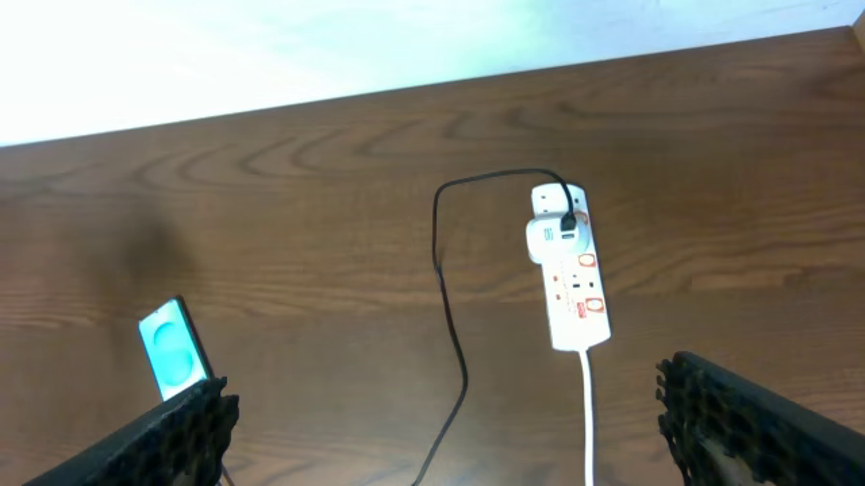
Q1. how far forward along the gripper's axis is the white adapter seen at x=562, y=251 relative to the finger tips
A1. 15.0 in

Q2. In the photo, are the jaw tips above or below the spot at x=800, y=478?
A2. above

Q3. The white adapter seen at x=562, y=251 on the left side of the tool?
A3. no

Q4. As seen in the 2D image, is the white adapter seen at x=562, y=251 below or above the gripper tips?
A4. above

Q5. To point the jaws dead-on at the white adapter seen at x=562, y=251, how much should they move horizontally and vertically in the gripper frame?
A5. 5.9 in right / 5.8 in down

